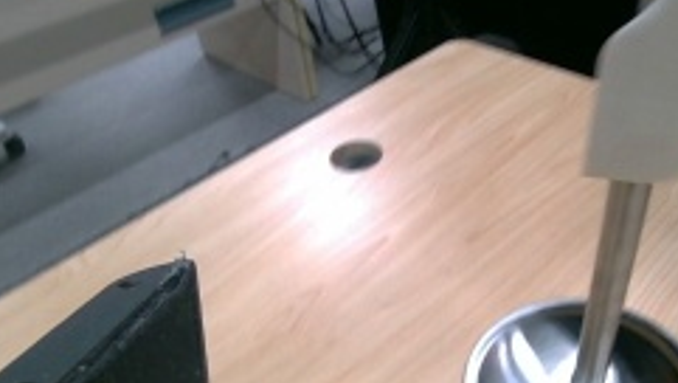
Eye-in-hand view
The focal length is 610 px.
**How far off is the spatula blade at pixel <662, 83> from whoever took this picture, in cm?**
Estimated at 21.0 cm.

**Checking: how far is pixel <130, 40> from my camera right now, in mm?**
1535 mm from the camera.

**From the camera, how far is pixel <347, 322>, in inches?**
I'd estimate 16.5 in.

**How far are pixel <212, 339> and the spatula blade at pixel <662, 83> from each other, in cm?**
Estimated: 32.8 cm.

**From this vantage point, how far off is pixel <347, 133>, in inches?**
Roughly 24.0 in from the viewpoint.

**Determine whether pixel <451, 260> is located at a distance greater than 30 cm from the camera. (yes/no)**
yes

